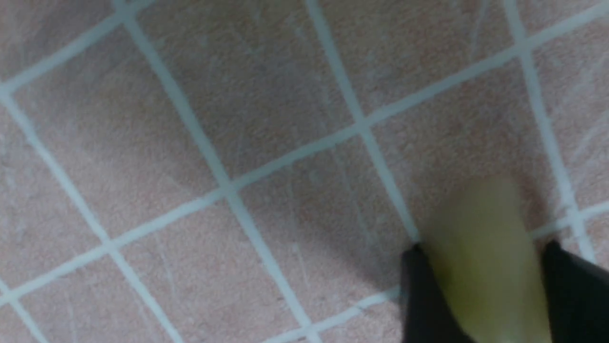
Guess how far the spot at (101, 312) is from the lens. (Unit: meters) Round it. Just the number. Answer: 0.13
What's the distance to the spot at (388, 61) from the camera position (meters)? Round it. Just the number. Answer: 0.11
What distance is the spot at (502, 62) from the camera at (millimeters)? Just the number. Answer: 105
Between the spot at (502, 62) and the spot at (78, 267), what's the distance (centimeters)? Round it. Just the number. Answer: 13
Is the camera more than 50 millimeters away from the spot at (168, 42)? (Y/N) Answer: Y.
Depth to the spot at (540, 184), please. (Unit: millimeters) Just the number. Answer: 115
